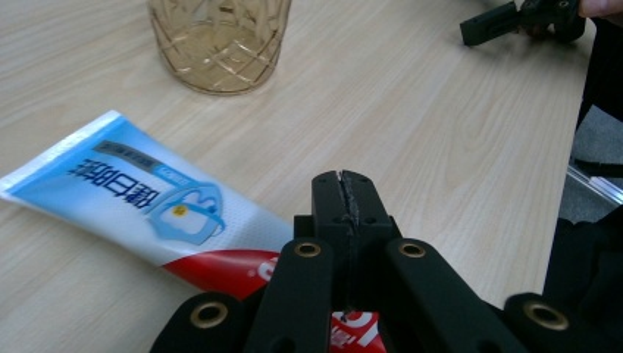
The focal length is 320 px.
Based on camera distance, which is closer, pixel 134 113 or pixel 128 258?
pixel 128 258

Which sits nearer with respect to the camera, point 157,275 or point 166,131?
point 157,275

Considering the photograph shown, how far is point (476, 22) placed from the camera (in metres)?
0.26

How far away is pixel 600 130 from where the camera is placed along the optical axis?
147.3 centimetres

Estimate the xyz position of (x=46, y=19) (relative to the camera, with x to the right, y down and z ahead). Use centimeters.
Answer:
(-15.6, -9.2, 18.6)

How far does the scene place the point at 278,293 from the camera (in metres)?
0.06

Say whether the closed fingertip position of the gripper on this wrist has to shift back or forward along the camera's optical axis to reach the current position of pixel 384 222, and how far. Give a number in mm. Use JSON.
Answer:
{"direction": "back", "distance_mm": 34}

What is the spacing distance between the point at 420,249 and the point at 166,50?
165mm

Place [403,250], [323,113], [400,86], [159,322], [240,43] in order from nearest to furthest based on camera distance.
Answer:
[403,250] < [159,322] < [240,43] < [323,113] < [400,86]

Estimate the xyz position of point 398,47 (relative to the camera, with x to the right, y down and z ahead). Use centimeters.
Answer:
(7.0, -10.3, 25.4)

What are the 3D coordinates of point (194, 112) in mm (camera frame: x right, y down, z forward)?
(-66, -36, 178)

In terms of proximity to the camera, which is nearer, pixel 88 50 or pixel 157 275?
pixel 157 275

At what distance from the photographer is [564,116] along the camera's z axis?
26.0 centimetres

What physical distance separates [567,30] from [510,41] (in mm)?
60

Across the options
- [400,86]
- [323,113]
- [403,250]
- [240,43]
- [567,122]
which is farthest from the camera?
[567,122]

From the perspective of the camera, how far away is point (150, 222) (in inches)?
4.65

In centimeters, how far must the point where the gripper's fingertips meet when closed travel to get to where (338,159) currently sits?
7.5

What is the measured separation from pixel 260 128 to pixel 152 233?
8.8 cm

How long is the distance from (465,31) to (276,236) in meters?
0.24

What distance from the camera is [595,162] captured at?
1.30 meters

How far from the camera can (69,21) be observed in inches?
7.46

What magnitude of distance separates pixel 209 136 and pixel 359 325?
12.4 centimetres

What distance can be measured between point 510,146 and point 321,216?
20.4 cm

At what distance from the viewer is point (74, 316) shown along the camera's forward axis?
120mm

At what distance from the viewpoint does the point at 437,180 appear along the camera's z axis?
0.20 meters

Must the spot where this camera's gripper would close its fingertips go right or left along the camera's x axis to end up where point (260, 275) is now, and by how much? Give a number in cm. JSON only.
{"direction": "left", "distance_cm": 2.6}

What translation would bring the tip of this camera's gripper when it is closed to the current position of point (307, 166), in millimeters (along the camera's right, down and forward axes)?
(-12, -13, 65)
